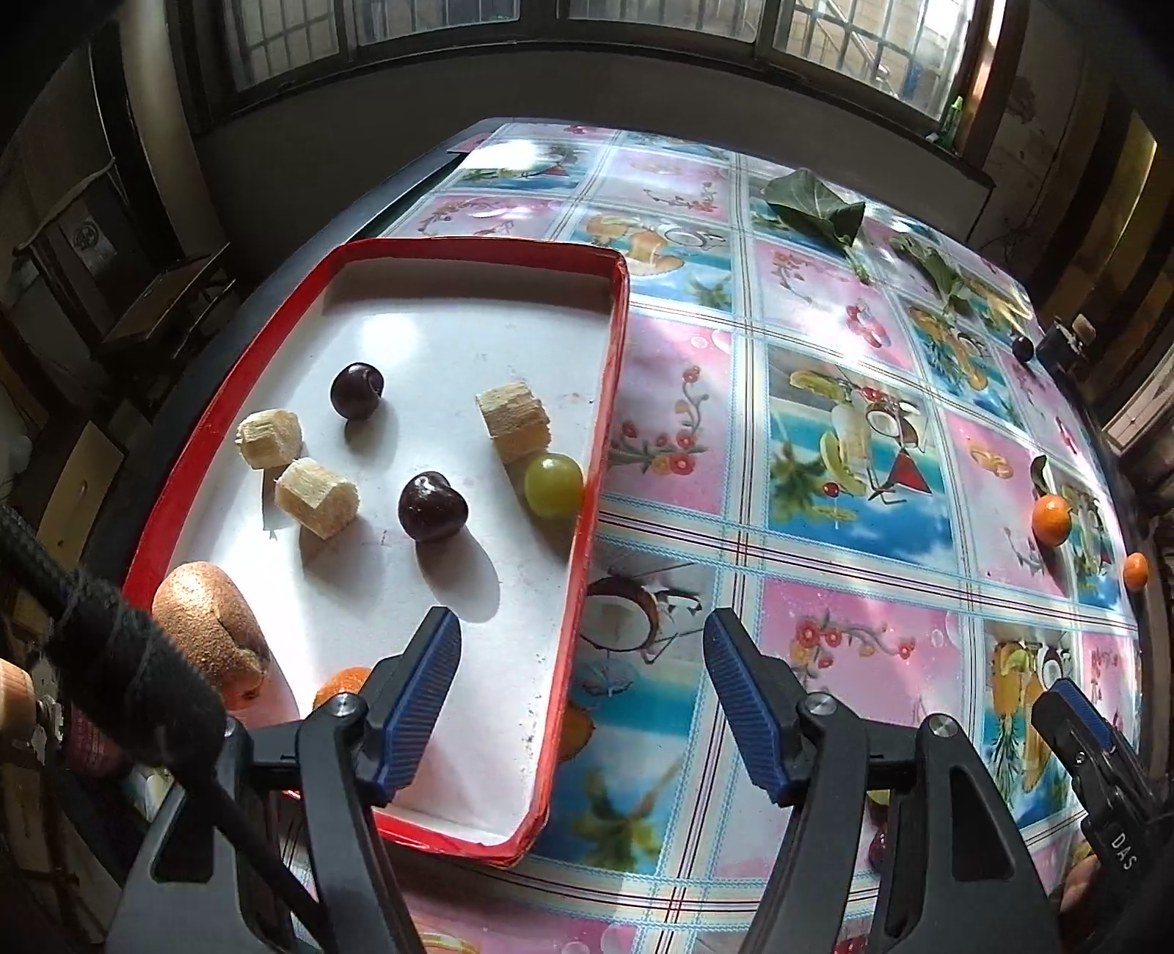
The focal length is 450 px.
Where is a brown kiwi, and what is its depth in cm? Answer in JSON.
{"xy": [202, 617], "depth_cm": 11.6}
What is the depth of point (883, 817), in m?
0.123
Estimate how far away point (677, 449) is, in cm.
20.9
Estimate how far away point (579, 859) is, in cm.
12.2
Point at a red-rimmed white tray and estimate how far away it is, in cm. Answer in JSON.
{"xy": [596, 470], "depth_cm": 16.5}
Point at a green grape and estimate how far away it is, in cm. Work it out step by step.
Pixel: (555, 483)
Opposite edges: (553, 454), (553, 516)
Apparent size = 516 - 454 = 62 px
Real size ≈ 2.4 cm
Distance from the camera = focal length × real size / apparent size = 450 × 2.4 / 62 = 17.4 cm
